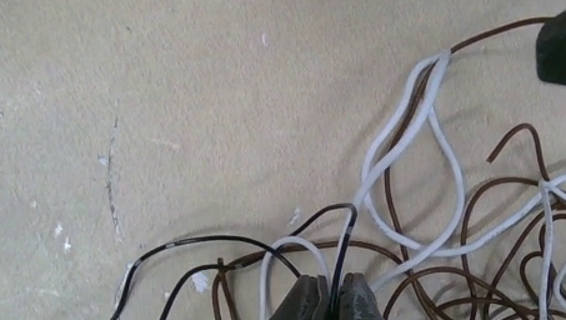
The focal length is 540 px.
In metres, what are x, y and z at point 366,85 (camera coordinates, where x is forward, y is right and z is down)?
(0.183, 0.029, -0.025)

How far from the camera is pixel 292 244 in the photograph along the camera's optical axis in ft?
0.583

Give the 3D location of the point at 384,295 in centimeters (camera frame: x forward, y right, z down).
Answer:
(17.8, 3.5, 4.6)

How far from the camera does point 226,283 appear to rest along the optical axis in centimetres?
17.6

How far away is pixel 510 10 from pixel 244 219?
120mm

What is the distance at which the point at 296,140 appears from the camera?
180mm

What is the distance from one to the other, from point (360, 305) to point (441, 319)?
0.082 metres

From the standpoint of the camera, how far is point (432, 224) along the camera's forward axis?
181mm

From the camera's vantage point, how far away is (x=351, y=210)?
0.589 ft

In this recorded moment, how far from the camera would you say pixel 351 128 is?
0.182m

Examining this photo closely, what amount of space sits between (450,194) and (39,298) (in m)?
0.136

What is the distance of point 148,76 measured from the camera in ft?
0.589

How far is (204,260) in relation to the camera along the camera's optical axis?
0.176 metres

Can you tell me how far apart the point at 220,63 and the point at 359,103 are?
0.047 meters

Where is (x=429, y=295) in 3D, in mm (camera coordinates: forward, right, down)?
(179, 51, 47)

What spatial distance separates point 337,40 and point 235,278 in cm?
8.6

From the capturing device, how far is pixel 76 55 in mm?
179

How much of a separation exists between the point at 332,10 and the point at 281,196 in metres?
0.065
